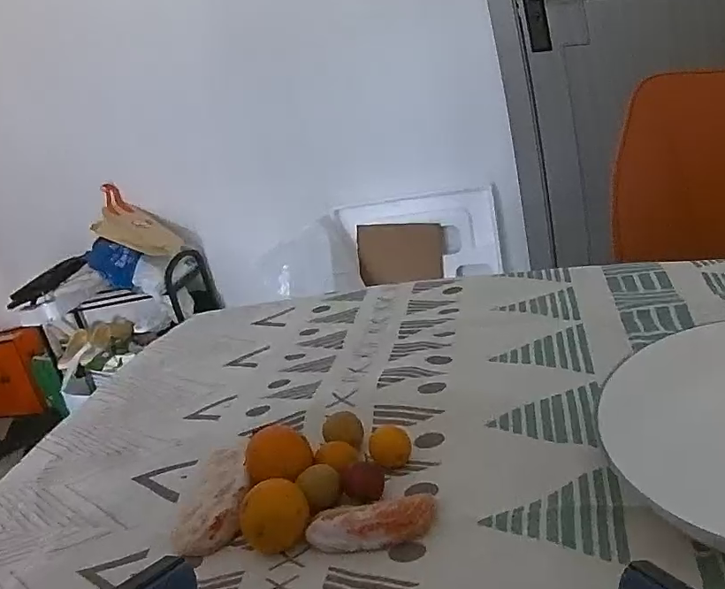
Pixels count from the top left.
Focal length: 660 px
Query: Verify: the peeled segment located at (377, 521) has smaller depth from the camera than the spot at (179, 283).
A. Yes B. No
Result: A.
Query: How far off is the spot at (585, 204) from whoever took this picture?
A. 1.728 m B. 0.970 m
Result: A.
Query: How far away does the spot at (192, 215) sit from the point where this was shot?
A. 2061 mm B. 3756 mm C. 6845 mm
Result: A.
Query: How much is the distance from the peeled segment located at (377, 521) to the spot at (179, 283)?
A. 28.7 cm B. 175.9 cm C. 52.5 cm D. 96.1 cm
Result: B.
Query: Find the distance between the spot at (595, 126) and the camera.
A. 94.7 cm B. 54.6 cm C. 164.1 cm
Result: C.
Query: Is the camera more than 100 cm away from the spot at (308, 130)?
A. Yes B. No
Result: A.
